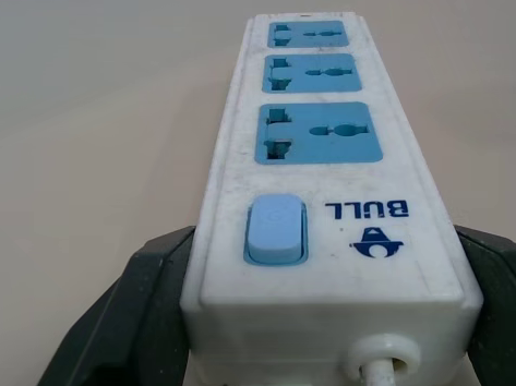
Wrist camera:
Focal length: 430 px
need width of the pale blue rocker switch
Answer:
1.1cm
